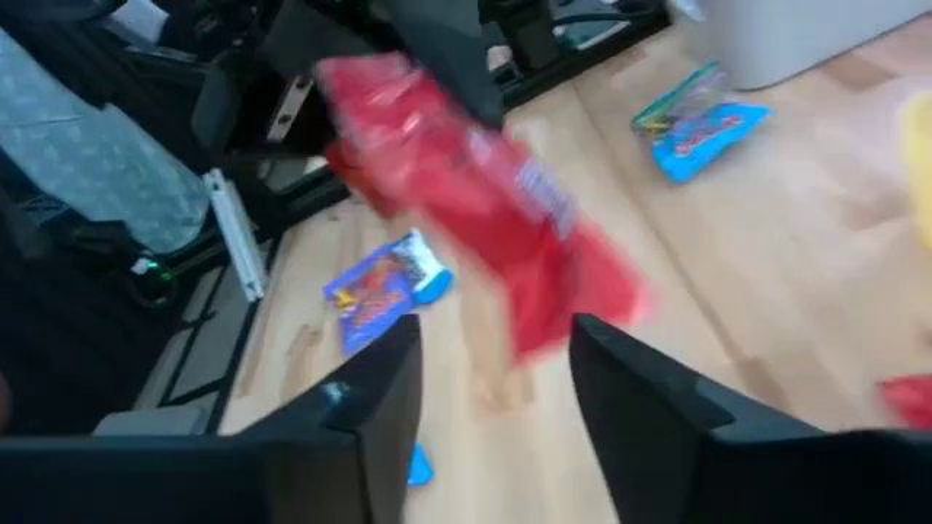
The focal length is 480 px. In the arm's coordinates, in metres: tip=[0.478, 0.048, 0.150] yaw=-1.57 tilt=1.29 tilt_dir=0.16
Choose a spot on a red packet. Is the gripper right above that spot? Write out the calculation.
Red packet: pixel (452, 173)
Going straight down, the gripper lands: below the picture
Gap right in the picture ≈ -0.003 m
Gap up in the picture ≈ 0.042 m
Picture right, in the arm's axes = (cos(yaw), sin(yaw)) = (cos(-1.57), sin(-1.57)) = (0.001, -1.000)
Picture up, in the arm's axes = (-sin(yaw), cos(yaw)) = (1.000, 0.001)
Move = gap right × picture right + gap up × picture up = -0.003 × (0.001, -1.000) + 0.042 × (1.000, 0.001) = (0.042, 0.003) m
New position = tip + move = (0.478, 0.048) + (0.042, 0.003) = (0.520, 0.051) m
Distance to move = √(0.042² + 0.003²) = 0.042 m
Lined up (within 0.02 m)? 0.042 ≥ 0.02, so no
